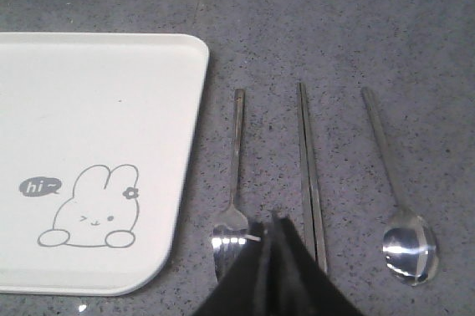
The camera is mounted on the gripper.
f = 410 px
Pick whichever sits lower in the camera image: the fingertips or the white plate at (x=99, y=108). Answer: the fingertips
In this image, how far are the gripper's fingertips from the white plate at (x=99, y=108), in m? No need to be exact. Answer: 0.30
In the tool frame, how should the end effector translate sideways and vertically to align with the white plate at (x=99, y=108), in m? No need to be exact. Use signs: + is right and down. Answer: [-0.15, 0.03]
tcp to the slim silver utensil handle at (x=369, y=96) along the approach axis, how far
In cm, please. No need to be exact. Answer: 27
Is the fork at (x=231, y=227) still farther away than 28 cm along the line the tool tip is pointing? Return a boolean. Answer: false
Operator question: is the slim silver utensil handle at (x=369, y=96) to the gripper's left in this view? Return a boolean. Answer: false
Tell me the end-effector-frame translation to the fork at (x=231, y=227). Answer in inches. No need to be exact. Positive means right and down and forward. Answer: [-1, 4, 6]
